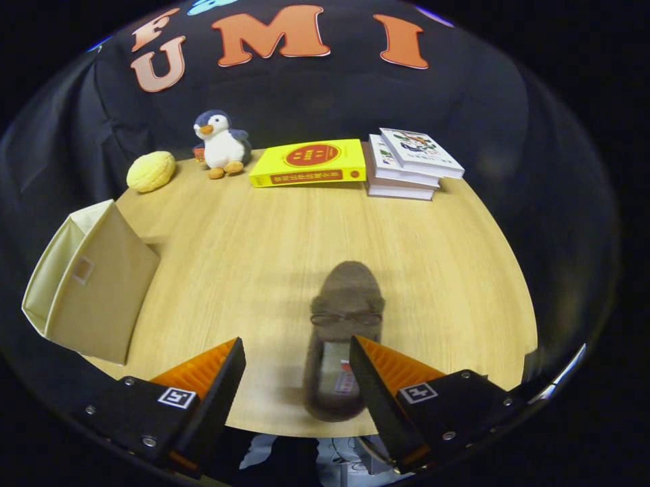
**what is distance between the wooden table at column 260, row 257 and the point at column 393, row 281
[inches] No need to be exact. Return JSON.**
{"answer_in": 9}

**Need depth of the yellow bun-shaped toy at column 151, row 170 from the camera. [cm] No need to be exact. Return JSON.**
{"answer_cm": 47}

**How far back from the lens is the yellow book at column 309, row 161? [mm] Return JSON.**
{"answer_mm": 466}

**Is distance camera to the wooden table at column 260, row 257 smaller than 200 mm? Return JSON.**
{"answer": false}

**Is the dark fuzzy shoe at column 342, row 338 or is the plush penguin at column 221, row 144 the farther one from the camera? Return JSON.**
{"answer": "plush penguin"}

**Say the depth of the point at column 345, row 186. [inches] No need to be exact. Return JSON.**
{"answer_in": 19}

